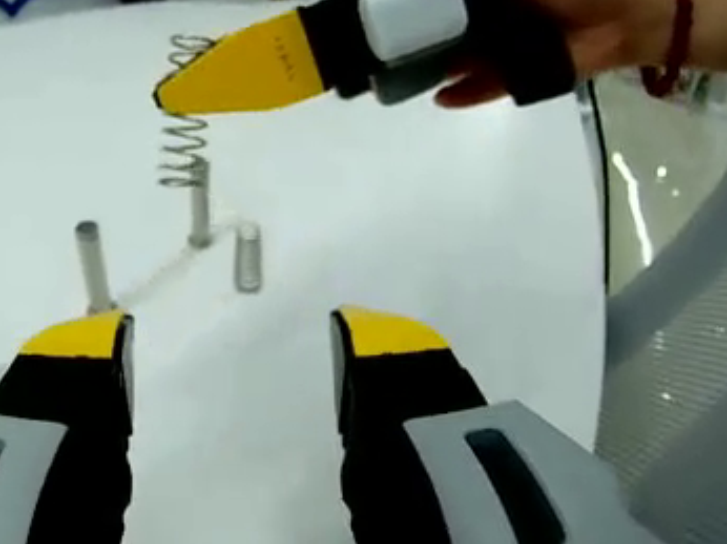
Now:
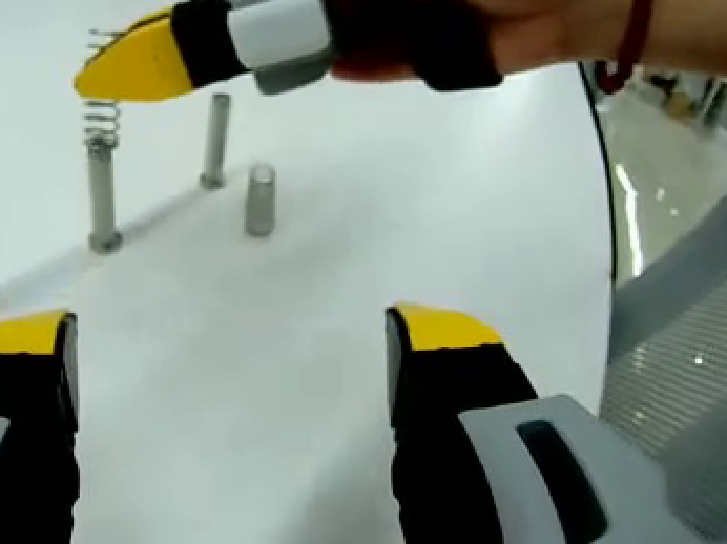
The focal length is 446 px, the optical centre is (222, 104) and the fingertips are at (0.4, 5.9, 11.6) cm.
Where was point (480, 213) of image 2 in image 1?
[469, 242]
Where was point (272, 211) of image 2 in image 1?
[260, 266]
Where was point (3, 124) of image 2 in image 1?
out of view
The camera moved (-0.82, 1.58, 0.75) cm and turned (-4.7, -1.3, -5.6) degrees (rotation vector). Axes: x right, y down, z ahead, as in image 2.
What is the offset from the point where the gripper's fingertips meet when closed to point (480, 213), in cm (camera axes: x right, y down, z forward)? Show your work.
In image 1: (469, 242)
Lens distortion: too large to triangulate
Estimated depth ≈ 26.4 cm
Right of the camera ≈ 17.8 cm
Down from the camera ≈ 7.5 cm
Offset = (right, down, depth) - fingertips = (17.8, 7.5, 26.4) - (0.4, 5.9, 11.6) = (17.4, 1.6, 14.8) cm
Between the fingers? no
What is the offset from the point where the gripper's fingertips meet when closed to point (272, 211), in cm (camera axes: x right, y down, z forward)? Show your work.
In image 1: (260, 266)
Lens distortion: too large to triangulate
Estimated depth ≈ 24.5 cm
Right of the camera = (x - centre x) · depth / focal length = (272 - 222) · 24.5 / 446 = 2.7 cm
Down from the camera = (y - centre y) · depth / focal length = (211 - 104) · 24.5 / 446 = 5.9 cm
Offset = (right, down, depth) - fingertips = (2.7, 5.9, 24.5) - (0.4, 5.9, 11.6) = (2.3, 0.0, 12.9) cm
Between the fingers? no
